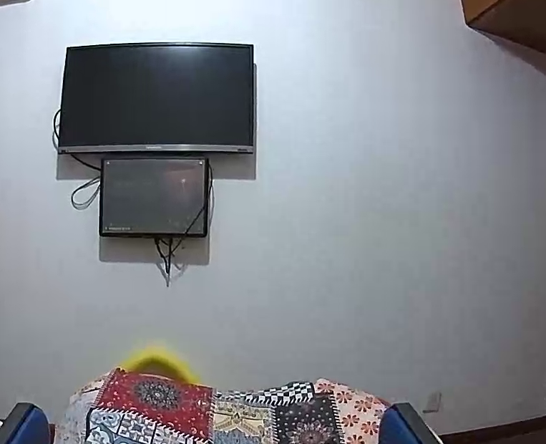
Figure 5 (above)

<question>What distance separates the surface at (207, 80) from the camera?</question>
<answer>About 5.2 feet from the camera.</answer>
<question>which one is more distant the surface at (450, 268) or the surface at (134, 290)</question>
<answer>The surface at (450, 268) sits farther back.</answer>
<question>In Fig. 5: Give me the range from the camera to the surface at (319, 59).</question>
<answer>Depth: 5.7 feet.</answer>
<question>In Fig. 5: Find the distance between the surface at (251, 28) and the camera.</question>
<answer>5.6 feet from the camera.</answer>
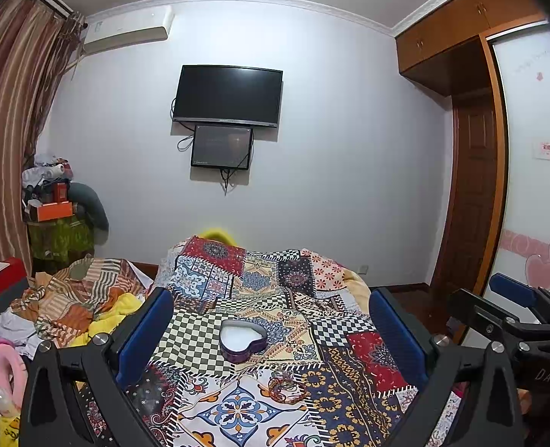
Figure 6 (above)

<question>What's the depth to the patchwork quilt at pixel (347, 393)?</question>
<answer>0.9 feet from the camera.</answer>
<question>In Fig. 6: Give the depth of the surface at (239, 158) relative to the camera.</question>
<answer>4.9 feet from the camera.</answer>
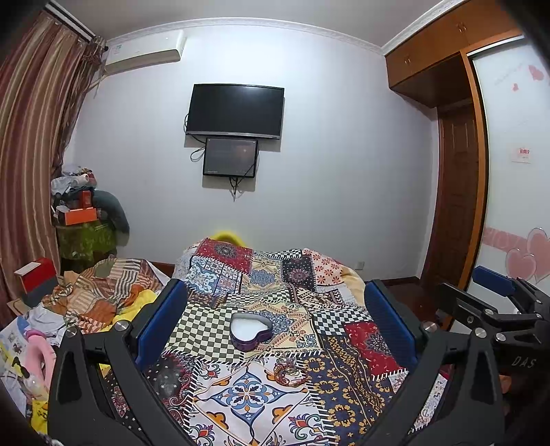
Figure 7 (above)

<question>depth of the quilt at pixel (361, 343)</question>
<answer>Roughly 1.4 feet from the viewpoint.</answer>
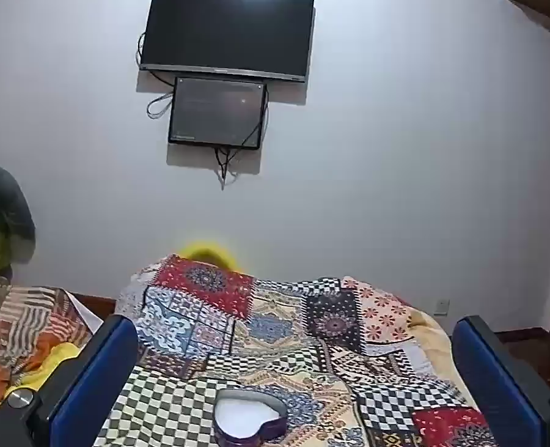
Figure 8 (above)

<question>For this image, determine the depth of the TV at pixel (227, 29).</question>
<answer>It's 4.7 feet away.</answer>
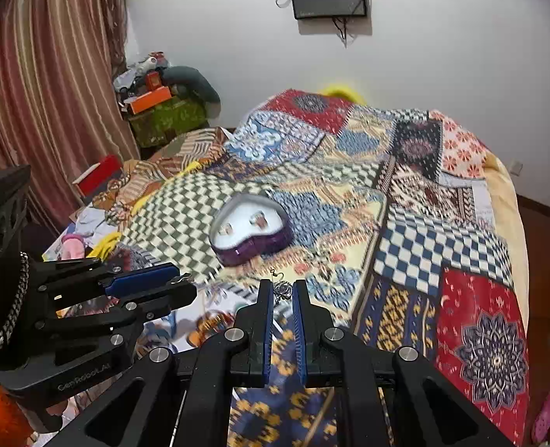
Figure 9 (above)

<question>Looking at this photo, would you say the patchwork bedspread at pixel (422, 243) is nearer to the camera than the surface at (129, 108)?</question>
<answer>yes</answer>
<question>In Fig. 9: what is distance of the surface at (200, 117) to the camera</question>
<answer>Roughly 5.5 feet from the viewpoint.</answer>
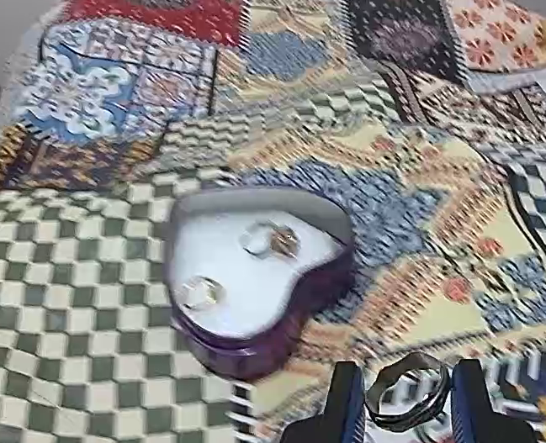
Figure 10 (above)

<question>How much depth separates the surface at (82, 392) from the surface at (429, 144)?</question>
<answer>Estimated 0.4 feet.</answer>
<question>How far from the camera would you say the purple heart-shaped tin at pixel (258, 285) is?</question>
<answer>Its depth is about 0.8 feet.</answer>
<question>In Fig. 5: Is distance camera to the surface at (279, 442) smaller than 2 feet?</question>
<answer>no</answer>
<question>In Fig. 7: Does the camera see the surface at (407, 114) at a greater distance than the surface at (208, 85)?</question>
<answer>yes</answer>
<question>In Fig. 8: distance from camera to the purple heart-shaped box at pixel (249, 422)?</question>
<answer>Maybe 1.4 feet.</answer>
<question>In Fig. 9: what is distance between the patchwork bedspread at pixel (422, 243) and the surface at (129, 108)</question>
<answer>Around 6.0 feet, point to point.</answer>
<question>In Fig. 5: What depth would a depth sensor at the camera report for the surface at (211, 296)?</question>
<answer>Approximately 5.4 feet.</answer>
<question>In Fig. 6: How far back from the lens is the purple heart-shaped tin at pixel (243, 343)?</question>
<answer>It's 1.4 feet away.</answer>
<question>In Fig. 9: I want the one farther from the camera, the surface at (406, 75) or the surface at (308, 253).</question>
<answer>The surface at (406, 75) is further.</answer>
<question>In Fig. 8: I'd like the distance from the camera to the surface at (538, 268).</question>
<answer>Somewhere near 6.1 feet.</answer>
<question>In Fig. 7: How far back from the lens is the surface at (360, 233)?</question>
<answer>Maybe 5.9 feet.</answer>
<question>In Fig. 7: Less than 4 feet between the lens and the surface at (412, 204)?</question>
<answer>no</answer>
